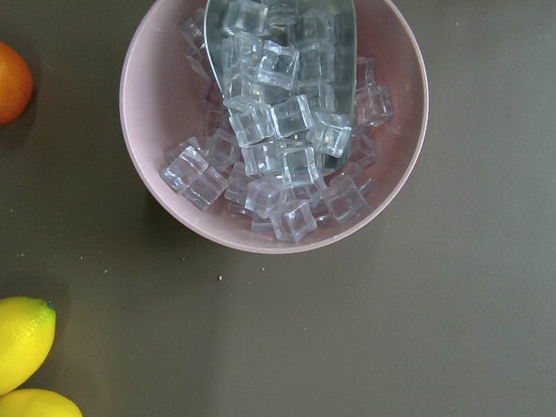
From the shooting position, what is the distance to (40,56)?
0.372 meters

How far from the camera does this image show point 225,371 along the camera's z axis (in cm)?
35.9

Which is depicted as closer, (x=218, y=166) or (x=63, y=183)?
(x=218, y=166)

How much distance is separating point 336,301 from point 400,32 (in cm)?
21.7

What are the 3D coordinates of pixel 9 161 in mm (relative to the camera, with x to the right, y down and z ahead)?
(-235, -41, 366)

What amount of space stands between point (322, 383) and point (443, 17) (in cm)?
33.9

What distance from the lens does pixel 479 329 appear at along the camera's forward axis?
0.361 m

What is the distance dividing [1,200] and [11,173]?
25 millimetres

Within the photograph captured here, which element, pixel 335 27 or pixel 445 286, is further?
pixel 445 286

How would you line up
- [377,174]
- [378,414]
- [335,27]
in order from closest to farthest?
[335,27] < [377,174] < [378,414]

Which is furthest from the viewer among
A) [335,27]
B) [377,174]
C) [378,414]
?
[378,414]

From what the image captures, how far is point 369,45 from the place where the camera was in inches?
12.27

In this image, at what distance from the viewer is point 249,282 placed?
1.189 feet

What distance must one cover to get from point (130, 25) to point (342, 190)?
24.6cm

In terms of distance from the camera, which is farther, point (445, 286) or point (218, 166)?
point (445, 286)

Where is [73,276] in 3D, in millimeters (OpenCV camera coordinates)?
(-177, 59, 362)

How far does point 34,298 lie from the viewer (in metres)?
0.337

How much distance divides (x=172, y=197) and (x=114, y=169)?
0.359 feet

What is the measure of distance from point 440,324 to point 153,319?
24.7 centimetres

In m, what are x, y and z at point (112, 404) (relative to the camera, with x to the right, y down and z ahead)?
(-0.142, 0.168, 0.357)

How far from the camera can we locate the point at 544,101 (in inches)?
14.63

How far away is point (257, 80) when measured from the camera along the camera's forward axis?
0.280 meters

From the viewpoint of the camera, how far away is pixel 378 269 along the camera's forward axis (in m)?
0.363
